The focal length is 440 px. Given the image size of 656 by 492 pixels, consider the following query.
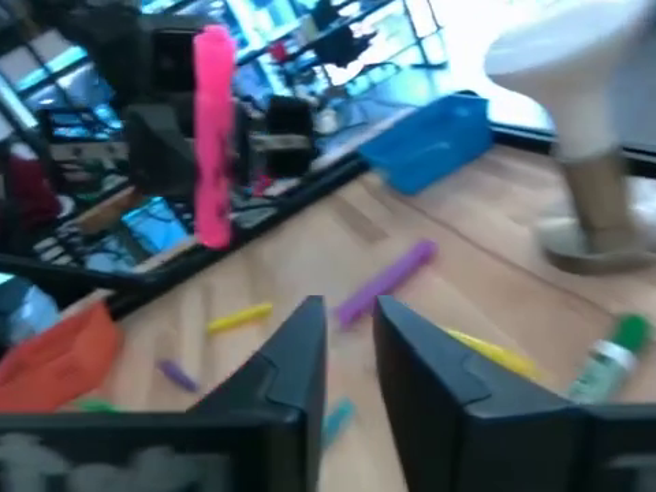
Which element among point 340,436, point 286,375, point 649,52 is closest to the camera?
point 286,375

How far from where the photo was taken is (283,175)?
34.9 cm

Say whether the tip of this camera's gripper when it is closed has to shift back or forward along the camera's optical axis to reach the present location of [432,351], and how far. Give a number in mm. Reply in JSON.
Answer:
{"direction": "back", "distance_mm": 33}

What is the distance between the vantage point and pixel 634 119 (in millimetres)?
2081

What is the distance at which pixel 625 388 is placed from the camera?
0.248m

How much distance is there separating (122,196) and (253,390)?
1.676 meters

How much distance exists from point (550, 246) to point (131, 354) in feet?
1.582

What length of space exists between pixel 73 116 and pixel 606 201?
0.363 metres

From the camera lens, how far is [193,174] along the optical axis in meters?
0.247

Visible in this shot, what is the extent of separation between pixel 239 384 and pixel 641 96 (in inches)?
108.73

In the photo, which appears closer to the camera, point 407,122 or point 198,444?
point 198,444

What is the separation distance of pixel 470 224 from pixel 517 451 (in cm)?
41.1

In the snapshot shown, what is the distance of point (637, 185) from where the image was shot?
13.50 inches

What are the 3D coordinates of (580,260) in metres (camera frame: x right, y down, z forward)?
(0.178, 0.010, 0.319)

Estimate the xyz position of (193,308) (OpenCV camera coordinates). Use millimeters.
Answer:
(-175, 80, 572)

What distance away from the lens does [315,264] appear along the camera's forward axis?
521mm

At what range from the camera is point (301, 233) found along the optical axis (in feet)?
2.003

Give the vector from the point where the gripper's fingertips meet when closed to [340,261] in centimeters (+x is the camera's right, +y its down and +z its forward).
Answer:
(0.7, 0.0, 38.9)

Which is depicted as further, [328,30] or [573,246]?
[328,30]

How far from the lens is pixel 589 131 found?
292mm

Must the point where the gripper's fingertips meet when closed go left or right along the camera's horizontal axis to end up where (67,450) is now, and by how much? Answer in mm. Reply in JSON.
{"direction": "left", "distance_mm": 27}

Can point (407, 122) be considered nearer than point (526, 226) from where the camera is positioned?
No

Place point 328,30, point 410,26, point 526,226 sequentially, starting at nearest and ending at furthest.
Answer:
1. point 526,226
2. point 328,30
3. point 410,26

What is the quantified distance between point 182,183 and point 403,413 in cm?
21.1

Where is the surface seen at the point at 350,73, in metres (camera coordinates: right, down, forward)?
(0.207, -1.613, 4.142)

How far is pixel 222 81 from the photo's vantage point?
20.7 cm

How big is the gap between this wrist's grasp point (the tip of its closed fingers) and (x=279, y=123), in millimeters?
243
